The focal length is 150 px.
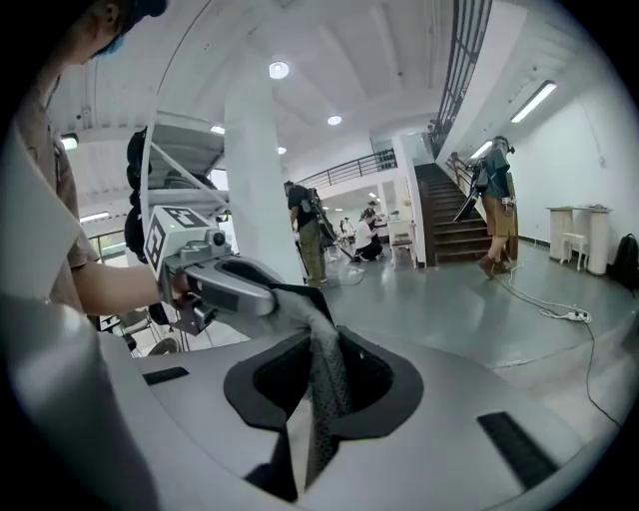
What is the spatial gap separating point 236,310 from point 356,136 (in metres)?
7.43

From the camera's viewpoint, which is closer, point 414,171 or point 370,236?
point 414,171

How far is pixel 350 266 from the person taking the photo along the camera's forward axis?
9.613 ft

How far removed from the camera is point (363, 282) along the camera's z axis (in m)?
2.00

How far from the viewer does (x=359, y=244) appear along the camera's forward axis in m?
3.08

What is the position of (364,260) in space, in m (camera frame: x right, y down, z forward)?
(0.828, 0.128, 3.170)

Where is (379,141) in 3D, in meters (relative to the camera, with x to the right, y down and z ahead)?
(2.278, -4.858, 5.313)

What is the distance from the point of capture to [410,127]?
4663 millimetres

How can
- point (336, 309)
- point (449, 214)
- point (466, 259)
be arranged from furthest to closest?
point (449, 214) > point (466, 259) > point (336, 309)

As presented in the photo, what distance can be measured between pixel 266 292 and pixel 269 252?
25.53 inches

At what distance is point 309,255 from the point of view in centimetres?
203.9

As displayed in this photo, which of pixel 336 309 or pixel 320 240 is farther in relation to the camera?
pixel 320 240

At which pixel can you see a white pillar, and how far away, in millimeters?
(254, 190), 646 millimeters

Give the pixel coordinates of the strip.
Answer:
(312, 322)

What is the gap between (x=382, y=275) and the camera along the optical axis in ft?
6.88

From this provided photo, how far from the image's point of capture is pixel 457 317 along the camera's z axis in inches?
34.27

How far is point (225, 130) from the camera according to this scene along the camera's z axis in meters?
0.64

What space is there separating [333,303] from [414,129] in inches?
296.45

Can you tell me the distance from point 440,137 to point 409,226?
13.120 ft
